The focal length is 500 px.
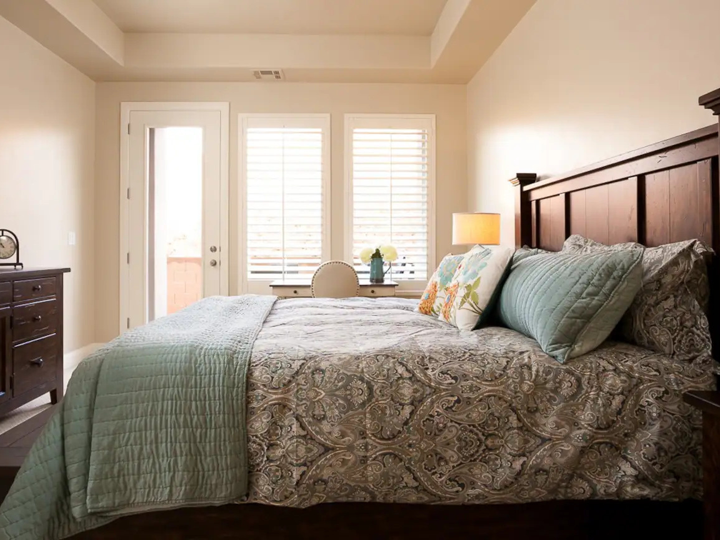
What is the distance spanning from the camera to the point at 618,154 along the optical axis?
227 centimetres

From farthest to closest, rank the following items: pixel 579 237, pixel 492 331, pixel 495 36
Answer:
pixel 495 36
pixel 579 237
pixel 492 331

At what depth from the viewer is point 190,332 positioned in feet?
5.69

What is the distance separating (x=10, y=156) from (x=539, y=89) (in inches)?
143

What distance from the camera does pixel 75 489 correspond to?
4.39 ft

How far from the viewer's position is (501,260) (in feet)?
7.05

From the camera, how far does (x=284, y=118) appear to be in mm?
4715

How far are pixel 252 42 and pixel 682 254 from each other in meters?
3.87

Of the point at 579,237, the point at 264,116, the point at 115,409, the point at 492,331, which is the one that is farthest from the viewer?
the point at 264,116

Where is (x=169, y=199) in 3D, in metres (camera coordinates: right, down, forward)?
(-1.91, -0.71, 4.92)

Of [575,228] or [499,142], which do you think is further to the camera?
[499,142]

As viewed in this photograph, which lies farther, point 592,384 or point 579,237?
point 579,237

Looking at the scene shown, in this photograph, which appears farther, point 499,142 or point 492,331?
point 499,142

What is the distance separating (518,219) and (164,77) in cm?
344

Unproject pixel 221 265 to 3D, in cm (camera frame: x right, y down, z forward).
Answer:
(-132, -4, 468)

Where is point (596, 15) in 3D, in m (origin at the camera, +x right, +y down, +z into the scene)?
(1.19, -1.27, 2.51)

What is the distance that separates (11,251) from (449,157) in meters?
3.69

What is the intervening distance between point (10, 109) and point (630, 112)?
12.8 ft

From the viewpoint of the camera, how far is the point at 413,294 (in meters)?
4.79

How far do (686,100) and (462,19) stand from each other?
1.97 metres

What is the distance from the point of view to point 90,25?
12.2ft

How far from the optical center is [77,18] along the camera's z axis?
11.5ft

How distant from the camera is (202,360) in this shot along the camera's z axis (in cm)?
146
